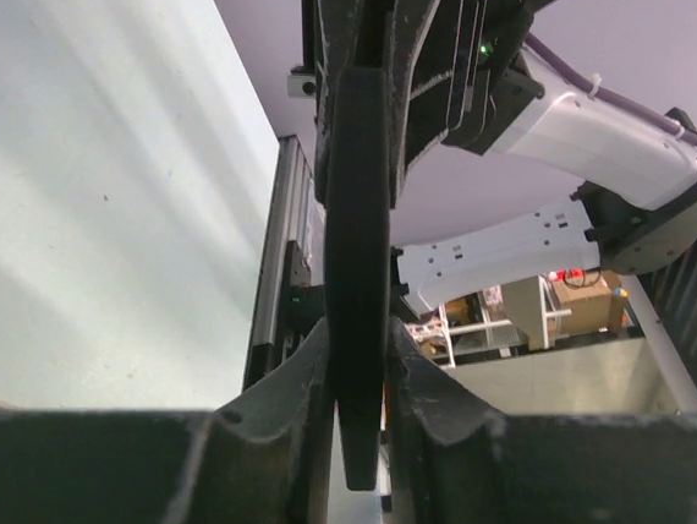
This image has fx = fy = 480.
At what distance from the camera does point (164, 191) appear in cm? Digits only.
36.7
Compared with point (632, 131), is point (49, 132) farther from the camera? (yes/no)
no
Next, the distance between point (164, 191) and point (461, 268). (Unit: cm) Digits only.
28.6
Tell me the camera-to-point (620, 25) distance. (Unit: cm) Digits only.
60.9
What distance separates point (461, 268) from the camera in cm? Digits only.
48.1
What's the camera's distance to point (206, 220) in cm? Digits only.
42.4
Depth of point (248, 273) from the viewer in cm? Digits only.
49.1
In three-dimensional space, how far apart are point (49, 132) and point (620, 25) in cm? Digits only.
66.7
